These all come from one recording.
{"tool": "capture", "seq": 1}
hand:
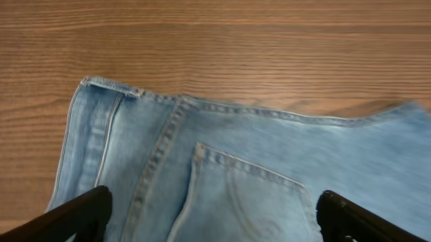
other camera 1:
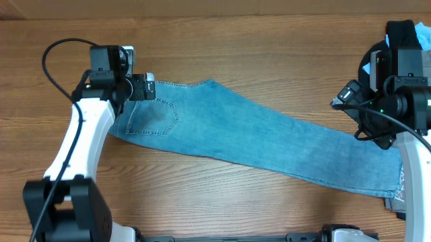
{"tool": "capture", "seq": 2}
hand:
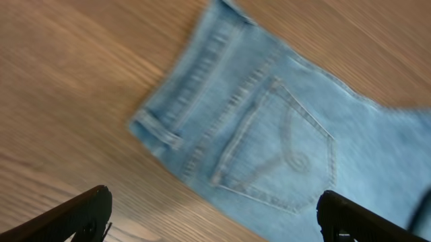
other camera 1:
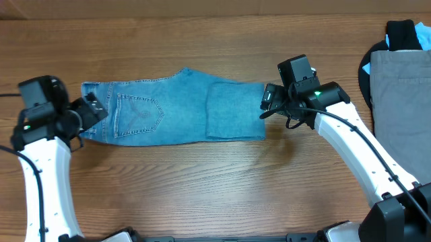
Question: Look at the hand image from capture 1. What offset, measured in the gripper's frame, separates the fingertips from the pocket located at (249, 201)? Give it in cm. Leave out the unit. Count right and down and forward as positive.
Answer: [3.5, 9.9, 9.4]

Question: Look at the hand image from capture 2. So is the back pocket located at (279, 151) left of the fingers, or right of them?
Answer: right

